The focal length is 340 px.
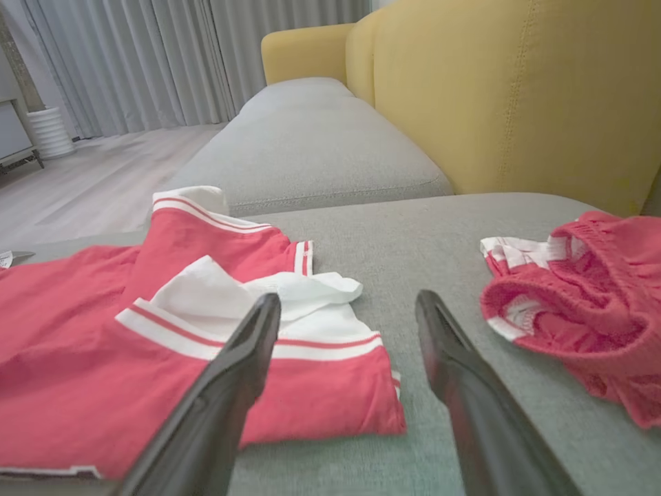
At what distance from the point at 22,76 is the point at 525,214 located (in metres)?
3.593

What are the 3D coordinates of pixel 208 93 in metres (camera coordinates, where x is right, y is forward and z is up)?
(-1.141, 3.331, 1.442)

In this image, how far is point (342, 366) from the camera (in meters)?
0.174

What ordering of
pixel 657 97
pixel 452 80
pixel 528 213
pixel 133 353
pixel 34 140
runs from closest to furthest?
pixel 133 353
pixel 528 213
pixel 657 97
pixel 452 80
pixel 34 140

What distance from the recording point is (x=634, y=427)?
14.8 cm

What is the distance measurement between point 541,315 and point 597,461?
0.081 m

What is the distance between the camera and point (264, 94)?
188.8 centimetres

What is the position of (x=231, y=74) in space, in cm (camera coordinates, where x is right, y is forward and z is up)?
(-90.9, 326.9, 158.4)

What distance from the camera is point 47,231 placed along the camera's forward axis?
4.771ft

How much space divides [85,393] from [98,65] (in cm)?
400.9

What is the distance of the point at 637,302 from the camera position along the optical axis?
0.159 meters

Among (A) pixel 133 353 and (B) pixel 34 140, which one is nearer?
(A) pixel 133 353

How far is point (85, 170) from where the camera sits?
7.623 feet

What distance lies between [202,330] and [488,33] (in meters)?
0.578

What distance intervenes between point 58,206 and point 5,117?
115.7 centimetres

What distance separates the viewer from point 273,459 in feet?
0.498

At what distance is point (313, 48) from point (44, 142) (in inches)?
85.59

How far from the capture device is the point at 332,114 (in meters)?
1.007

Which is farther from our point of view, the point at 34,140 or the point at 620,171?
the point at 34,140

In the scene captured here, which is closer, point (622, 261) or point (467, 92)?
point (622, 261)

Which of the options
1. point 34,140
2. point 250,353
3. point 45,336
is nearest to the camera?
point 250,353

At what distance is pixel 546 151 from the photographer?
521mm

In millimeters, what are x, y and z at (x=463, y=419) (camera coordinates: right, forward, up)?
(28, 67, -36)
